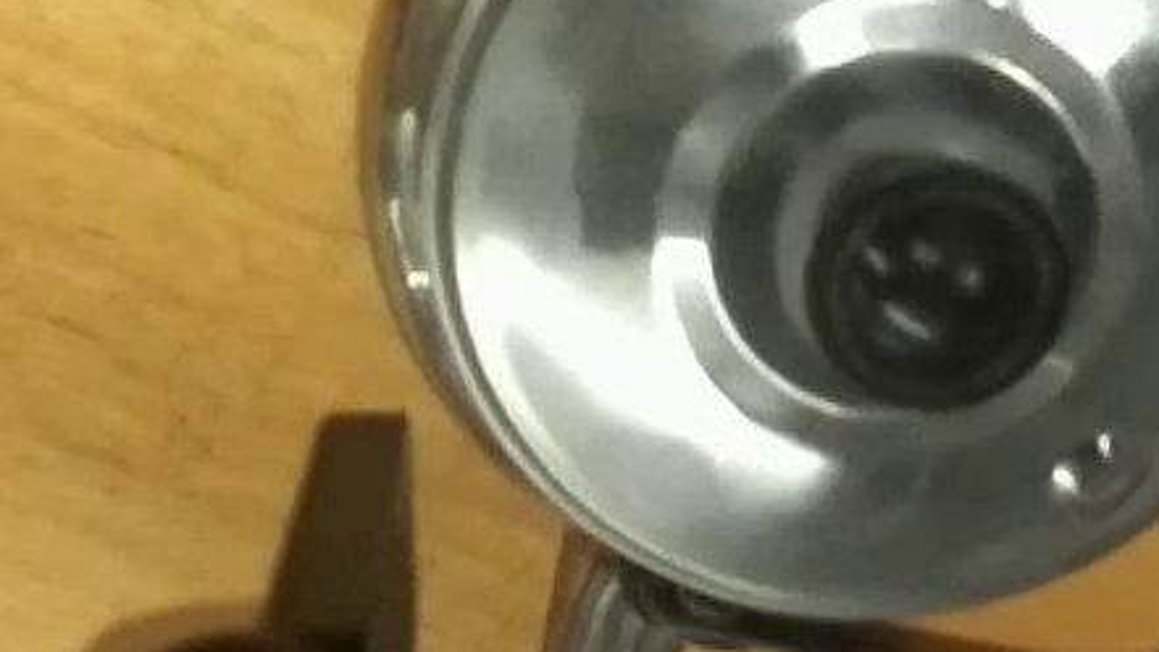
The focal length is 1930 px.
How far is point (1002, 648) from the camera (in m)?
0.298
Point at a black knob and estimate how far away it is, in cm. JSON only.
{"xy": [934, 253], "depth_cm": 17.2}
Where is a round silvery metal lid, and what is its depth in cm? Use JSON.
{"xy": [863, 148], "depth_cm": 17.2}
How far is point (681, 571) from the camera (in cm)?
20.3
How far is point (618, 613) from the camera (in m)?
0.230
